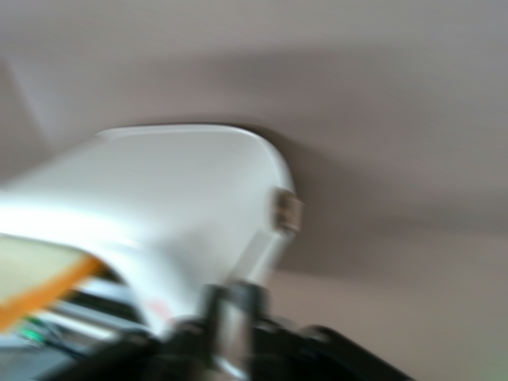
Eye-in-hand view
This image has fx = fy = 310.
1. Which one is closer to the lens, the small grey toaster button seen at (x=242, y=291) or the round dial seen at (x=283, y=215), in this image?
the small grey toaster button
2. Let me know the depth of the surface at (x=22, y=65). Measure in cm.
34.4 cm
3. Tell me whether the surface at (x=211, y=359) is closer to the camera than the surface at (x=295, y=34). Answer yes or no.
yes
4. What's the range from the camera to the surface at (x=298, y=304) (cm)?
37.4 cm
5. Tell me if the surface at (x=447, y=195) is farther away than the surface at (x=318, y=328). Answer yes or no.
yes
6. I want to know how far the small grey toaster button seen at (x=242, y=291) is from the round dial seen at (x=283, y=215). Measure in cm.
9.5 cm
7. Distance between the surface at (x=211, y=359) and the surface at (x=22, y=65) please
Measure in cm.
39.5 cm
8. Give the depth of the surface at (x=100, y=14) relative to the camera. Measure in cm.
27.6 cm
